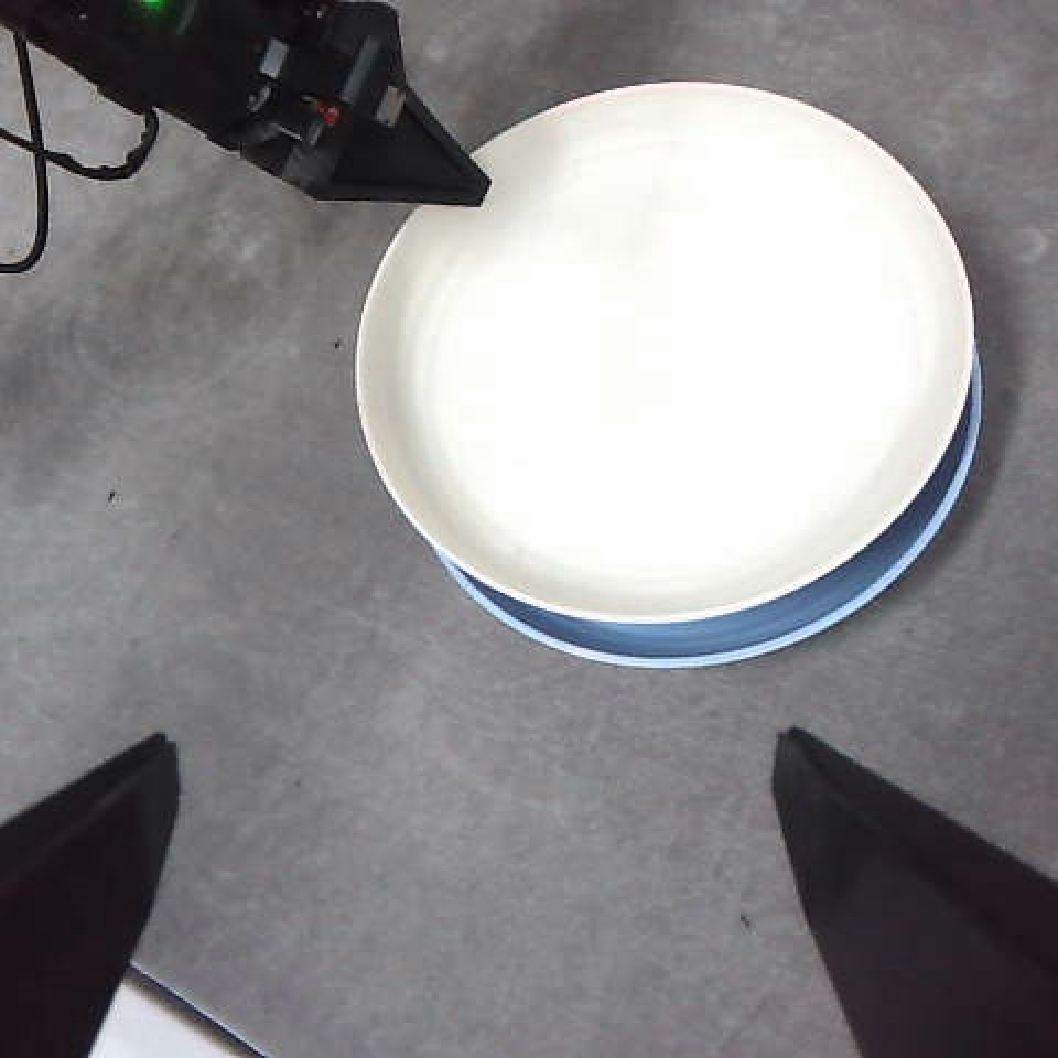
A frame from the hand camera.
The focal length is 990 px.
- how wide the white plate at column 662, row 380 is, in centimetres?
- 21 centimetres
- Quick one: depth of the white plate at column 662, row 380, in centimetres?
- 37 centimetres
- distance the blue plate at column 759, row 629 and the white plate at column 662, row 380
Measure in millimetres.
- 103 millimetres
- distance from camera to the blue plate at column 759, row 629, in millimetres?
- 318 millimetres
